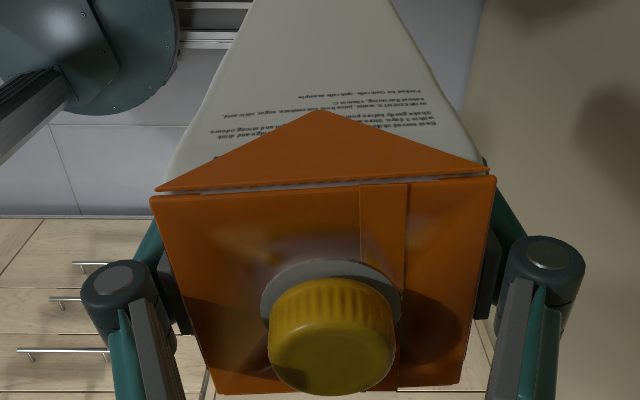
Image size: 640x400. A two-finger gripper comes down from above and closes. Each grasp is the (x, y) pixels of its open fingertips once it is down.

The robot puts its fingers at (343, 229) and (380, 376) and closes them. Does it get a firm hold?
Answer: Yes

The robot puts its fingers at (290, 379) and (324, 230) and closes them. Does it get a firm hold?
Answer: Yes

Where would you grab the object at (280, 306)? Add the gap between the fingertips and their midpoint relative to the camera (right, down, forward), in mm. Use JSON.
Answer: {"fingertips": [[294, 211], [389, 385]], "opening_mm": 60, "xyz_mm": [7, 25, 99]}

